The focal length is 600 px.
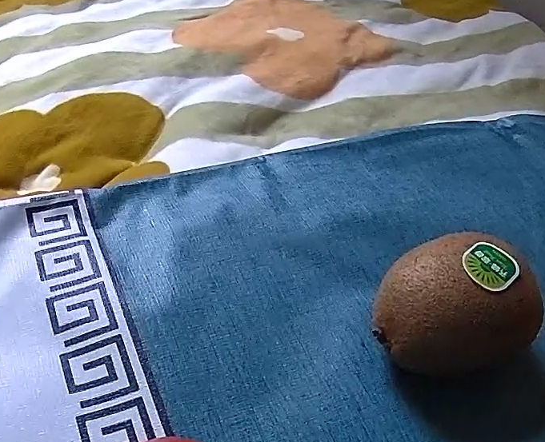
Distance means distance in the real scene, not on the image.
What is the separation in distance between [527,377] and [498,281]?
4.5 cm

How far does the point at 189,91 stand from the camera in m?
0.68

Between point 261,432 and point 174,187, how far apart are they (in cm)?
12.2

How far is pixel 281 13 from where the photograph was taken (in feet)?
2.83

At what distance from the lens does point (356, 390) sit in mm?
191

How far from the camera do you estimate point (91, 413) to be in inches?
6.84

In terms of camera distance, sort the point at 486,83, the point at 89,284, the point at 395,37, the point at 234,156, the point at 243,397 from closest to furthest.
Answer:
the point at 243,397, the point at 89,284, the point at 234,156, the point at 486,83, the point at 395,37

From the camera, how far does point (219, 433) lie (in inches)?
6.85

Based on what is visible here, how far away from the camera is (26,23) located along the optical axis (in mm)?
807

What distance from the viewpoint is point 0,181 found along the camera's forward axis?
0.56 m

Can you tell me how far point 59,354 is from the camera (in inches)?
7.41

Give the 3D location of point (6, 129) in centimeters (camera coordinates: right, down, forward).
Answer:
(-28.1, -10.9, 60.1)

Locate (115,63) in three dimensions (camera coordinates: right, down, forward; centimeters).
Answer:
(-18.4, -20.1, 70.6)

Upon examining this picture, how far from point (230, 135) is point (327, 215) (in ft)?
1.30

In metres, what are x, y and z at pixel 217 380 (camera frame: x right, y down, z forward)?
(-0.018, 0.052, 0.188)

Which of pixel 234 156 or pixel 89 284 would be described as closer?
pixel 89 284

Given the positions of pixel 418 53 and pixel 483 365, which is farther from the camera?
pixel 418 53

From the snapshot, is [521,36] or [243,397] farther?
[521,36]

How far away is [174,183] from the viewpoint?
0.857 feet

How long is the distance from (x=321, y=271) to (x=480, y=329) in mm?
69

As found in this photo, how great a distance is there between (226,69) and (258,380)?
1.937 feet

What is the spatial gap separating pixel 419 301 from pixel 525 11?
1200 millimetres

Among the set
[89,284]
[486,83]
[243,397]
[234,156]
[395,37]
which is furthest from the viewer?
[395,37]
